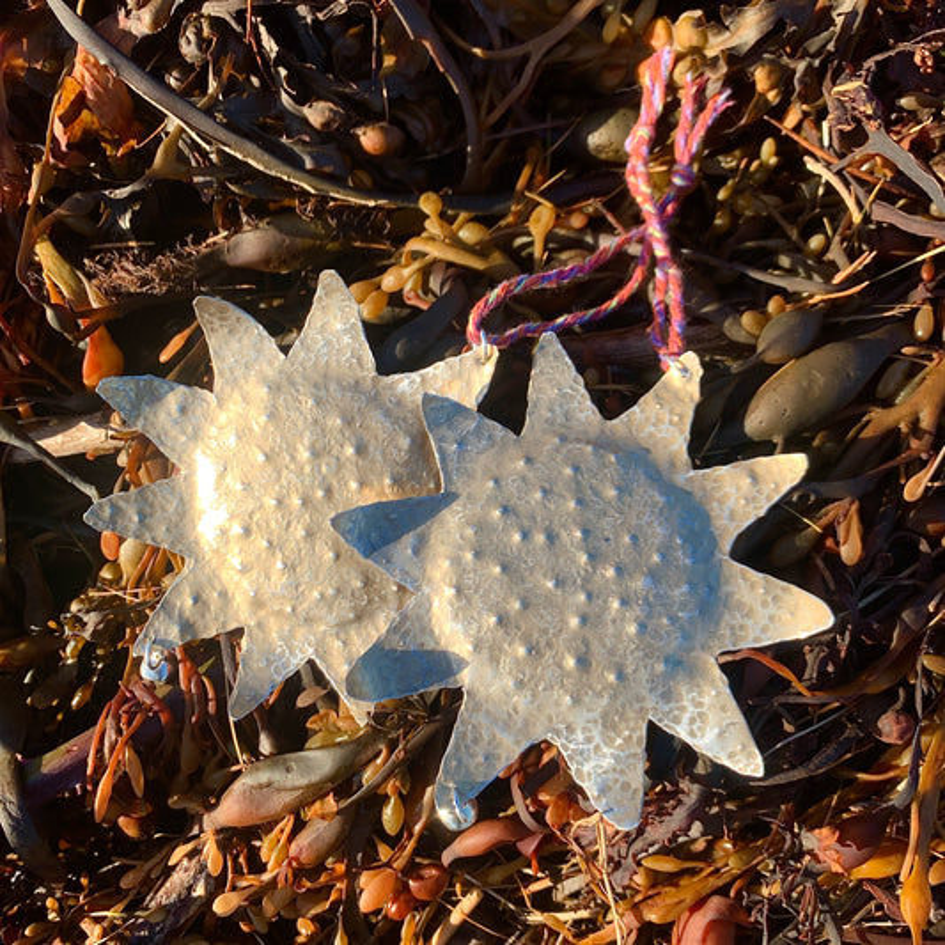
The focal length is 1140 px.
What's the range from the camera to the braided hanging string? 10 inches
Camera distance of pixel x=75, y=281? 11 inches
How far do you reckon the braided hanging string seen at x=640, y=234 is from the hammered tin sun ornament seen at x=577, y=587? 3 inches
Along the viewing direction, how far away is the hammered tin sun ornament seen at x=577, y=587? 9 inches
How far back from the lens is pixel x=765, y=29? 10 inches
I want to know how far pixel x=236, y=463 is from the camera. 9 inches
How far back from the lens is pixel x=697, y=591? 9 inches
